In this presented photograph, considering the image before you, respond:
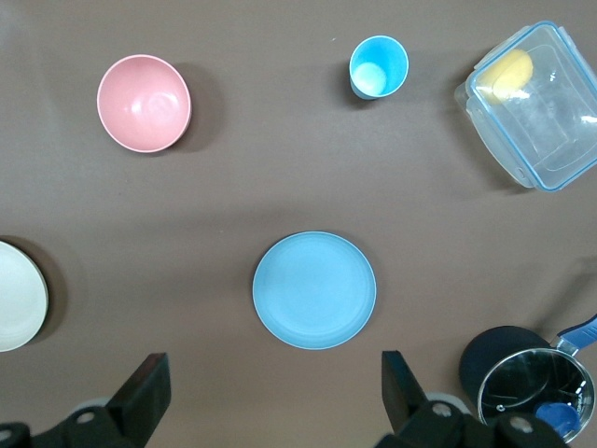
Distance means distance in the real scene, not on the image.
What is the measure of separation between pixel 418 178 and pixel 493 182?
0.398ft

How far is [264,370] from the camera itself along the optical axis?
0.634m

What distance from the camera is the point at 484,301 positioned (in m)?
0.605

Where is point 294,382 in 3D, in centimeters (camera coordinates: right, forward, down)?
(-1.1, 63.7, 27.7)

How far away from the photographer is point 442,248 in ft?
1.946

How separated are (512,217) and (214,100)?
51.4cm

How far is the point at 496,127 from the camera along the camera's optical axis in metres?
0.488

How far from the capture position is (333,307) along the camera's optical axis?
0.609 m

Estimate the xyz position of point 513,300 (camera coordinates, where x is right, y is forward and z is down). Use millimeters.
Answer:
(358, 603, 126)

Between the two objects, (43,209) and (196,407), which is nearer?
(43,209)

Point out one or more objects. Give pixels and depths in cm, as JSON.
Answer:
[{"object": "blue plate", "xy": [314, 290], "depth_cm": 60.7}, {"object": "beige plate", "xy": [17, 296], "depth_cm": 59.2}]

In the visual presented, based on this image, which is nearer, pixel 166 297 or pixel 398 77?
pixel 398 77

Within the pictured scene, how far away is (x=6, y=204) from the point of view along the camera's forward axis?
0.601m

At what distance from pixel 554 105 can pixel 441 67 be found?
164 millimetres

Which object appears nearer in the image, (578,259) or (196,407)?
(578,259)

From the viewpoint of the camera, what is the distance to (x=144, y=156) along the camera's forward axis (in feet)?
1.913

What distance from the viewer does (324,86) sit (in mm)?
559

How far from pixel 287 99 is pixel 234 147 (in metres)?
0.113
